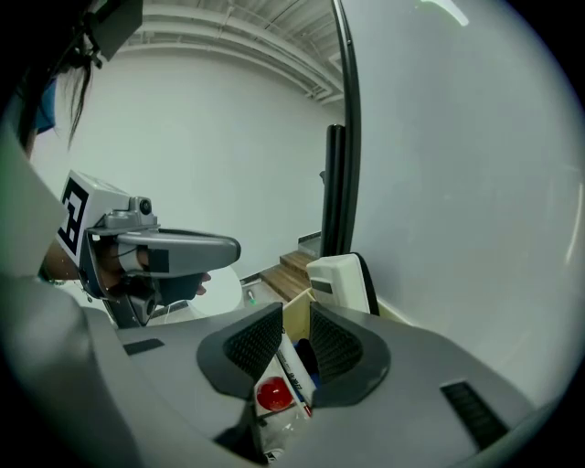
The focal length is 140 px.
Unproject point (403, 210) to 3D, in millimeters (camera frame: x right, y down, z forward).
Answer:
(84, -17, 87)

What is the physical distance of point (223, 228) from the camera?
1353mm

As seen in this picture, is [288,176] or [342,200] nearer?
[342,200]

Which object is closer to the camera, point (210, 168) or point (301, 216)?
point (210, 168)

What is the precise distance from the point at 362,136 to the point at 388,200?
0.214 ft

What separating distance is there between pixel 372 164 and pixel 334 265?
0.093 m

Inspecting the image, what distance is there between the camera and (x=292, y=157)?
1.687 m

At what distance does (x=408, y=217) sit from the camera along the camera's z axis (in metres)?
0.085

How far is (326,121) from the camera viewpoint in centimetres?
192.2

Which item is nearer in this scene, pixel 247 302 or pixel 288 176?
pixel 247 302

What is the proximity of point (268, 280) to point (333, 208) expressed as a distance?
160.5cm

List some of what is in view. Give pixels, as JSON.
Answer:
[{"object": "red cap", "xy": [273, 396]}, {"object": "marker", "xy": [284, 366]}, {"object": "whiteboard", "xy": [457, 184]}, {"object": "white block", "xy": [343, 282]}, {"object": "wooden box", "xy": [298, 328]}]

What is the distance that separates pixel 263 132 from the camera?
1.360 meters

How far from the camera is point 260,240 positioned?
1.679 metres

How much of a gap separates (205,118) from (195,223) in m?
1.025

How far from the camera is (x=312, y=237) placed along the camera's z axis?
2291 millimetres

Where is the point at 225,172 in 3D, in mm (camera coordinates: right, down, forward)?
(-672, -613, 1229)

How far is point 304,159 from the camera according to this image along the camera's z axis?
6.010 ft
